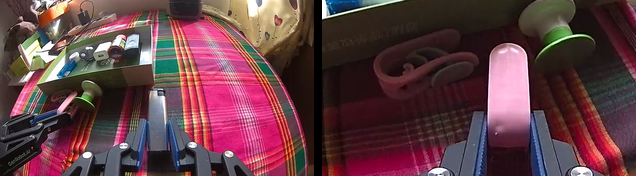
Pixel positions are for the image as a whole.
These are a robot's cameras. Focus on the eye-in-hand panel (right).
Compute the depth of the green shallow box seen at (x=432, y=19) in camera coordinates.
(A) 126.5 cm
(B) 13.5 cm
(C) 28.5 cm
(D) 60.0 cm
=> (B) 13.5 cm
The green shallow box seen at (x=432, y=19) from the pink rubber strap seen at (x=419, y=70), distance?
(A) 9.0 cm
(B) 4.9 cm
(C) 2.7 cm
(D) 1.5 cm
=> (C) 2.7 cm
